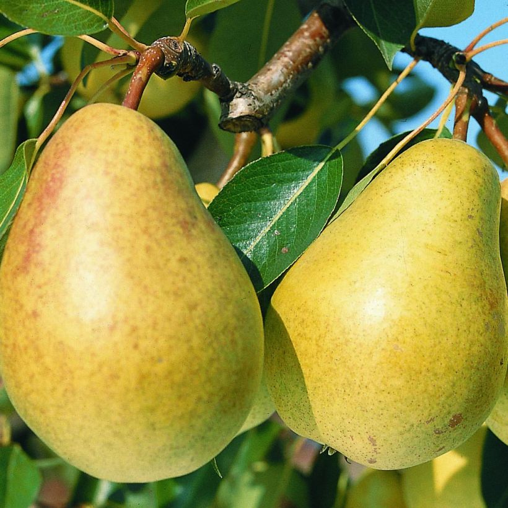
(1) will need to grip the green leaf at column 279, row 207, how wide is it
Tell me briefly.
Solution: Approximately 4.2 centimetres.
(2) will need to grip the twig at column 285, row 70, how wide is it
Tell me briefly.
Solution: Approximately 1.3 centimetres.
